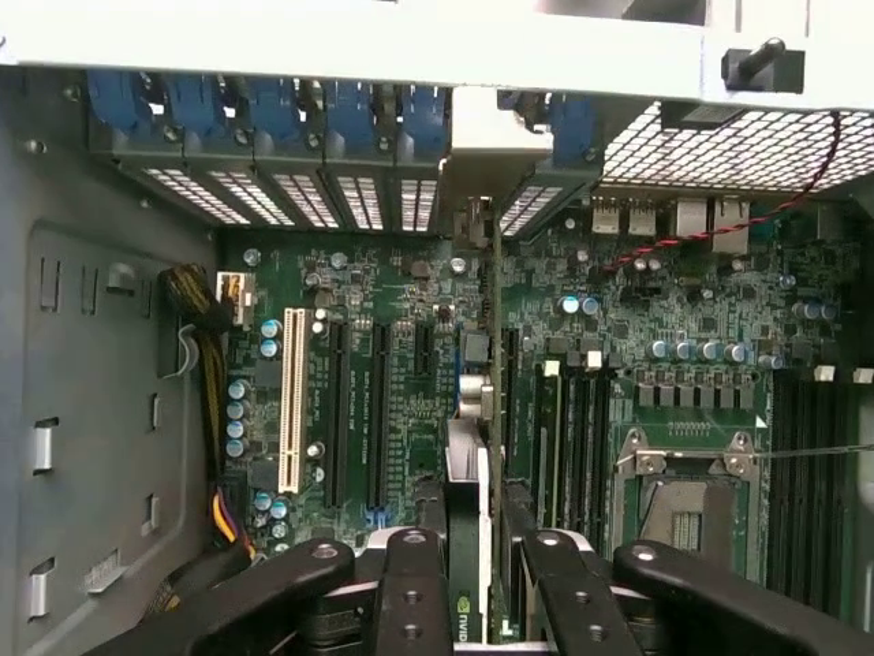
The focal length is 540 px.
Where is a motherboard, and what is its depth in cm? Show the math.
Position in the image: (645, 365)
Endpoints: (230, 378), (778, 398)
Size in the image = sqrt((778 - 230)**2 + (398 - 378)**2) = 548 px
Actual size ~ 27.4 cm
Depth = focal length * actual size / size in the image = 540 * 27.4 / 548 = 27.0 cm
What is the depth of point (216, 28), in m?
0.111
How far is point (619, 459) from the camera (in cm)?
26.5
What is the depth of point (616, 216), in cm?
25.1
